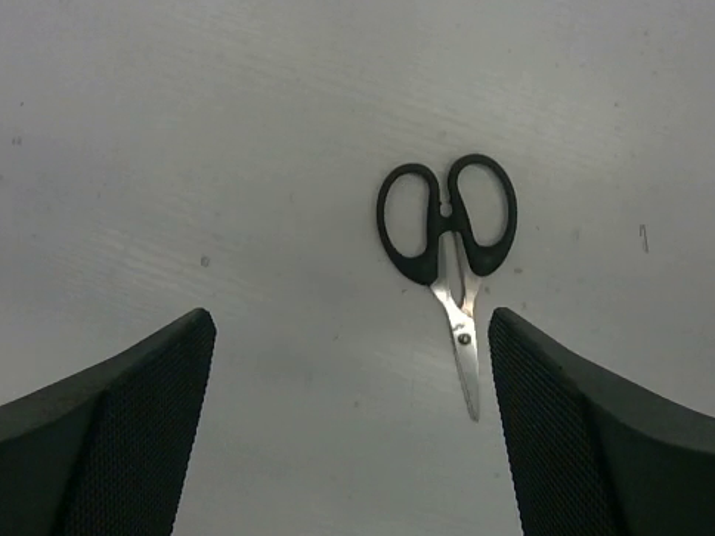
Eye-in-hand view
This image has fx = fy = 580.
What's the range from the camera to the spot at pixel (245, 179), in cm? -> 24.5 cm
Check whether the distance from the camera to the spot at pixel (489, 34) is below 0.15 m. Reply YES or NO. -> NO
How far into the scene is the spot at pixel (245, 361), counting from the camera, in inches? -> 10.1 in
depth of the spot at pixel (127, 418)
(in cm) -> 10.2 cm
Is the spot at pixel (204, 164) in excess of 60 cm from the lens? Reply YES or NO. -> NO
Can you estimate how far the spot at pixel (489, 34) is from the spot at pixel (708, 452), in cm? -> 21.0 cm
